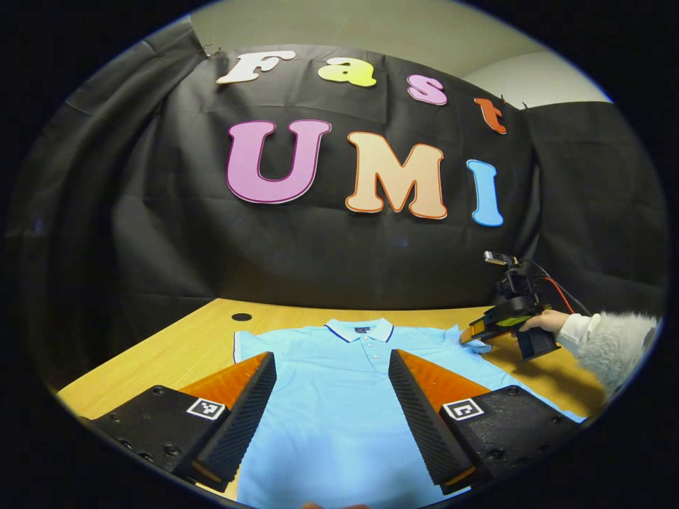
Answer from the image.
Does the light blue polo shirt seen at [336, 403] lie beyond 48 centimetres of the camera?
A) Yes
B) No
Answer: B
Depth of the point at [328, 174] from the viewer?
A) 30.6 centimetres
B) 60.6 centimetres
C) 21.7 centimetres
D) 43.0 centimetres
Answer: B
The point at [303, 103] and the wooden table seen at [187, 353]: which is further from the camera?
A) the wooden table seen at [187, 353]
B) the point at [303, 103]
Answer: B
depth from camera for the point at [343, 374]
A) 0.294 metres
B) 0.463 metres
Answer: A
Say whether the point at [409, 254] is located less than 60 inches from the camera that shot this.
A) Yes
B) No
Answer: A
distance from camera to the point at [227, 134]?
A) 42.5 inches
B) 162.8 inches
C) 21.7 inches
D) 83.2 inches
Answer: C
